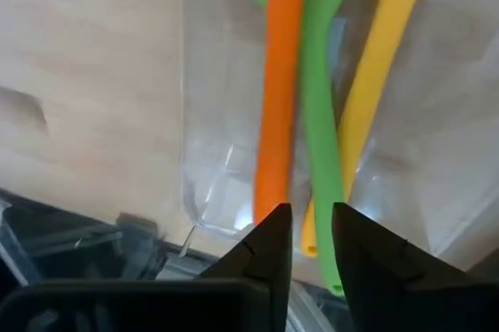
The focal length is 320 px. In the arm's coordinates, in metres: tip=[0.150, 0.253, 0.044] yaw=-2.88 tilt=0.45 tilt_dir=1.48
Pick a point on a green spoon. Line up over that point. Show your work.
Green spoon: at (323, 165)
Going straight down, the gripper lands at: (317, 158)
Error right in the image ~ 0.002 m
Error up in the image ~ -0.003 m
Image right, in the arm's axes = (cos(yaw), sin(yaw)) = (cos(-2.88), sin(-2.88)) = (-0.966, -0.259)
Image up, in the arm's axes = (-sin(yaw), cos(yaw)) = (0.259, -0.966)
Move = error right * image right + error up * image up = 0.002 * (-0.966, -0.259) + (-0.003) * (0.259, -0.966) = (-0.003, 0.002) m
New position = tip + move = (0.150, 0.253) + (-0.003, 0.002) = (0.147, 0.255) m
Length of the move = sqrt((-0.003)**2 + 0.002**2) = 0.004 m
Lined up before the move (within 0.02 m)? 0.004 < 0.02, so yes
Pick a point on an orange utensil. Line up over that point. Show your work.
Orange utensil: at (266, 179)
Going straight down, the gripper lands at: (317, 158)
Error right in the image ~ -0.022 m
Error up in the image ~ -0.012 m
Image right, in the arm's axes = (cos(yaw), sin(yaw)) = (cos(-2.88), sin(-2.88)) = (-0.966, -0.259)
Image up, in the arm's axes = (-sin(yaw), cos(yaw)) = (0.259, -0.966)
Move = error right * image right + error up * image up = -0.022 * (-0.966, -0.259) + (-0.012) * (0.259, -0.966) = (0.018, 0.017) m
New position = tip + move = (0.150, 0.253) + (0.018, 0.017) = (0.168, 0.270) m
Length of the move = sqrt(0.018**2 + 0.017**2) = 0.025 m
Lined up before the move (within 0.02 m)? 0.025 >= 0.02, so no
